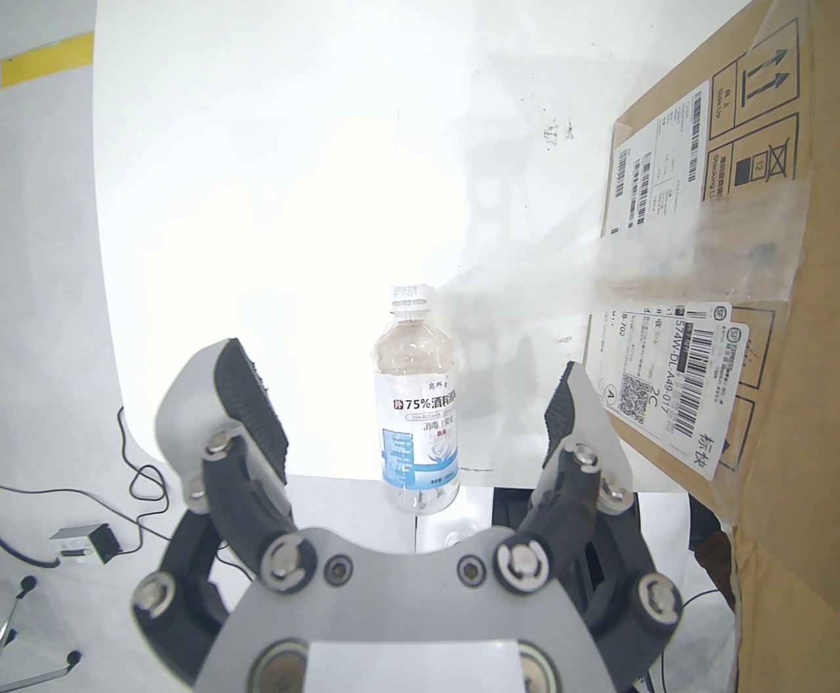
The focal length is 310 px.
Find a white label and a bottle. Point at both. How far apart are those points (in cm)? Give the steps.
White label: pixel (415, 407), depth: about 21.5 cm
Bottle: pixel (412, 357), depth: about 21.6 cm
Offset across the image: about 3.5 cm
Depth offset = 21.6 - 21.5 = 0.1 cm
Total distance = sqrt(offset across the image^2 + depth offset^2) = sqrt(3.5^2 + 0.1^2) = 3.5 cm
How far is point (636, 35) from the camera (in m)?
0.220
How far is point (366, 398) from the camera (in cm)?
29.6
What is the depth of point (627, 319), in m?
0.215
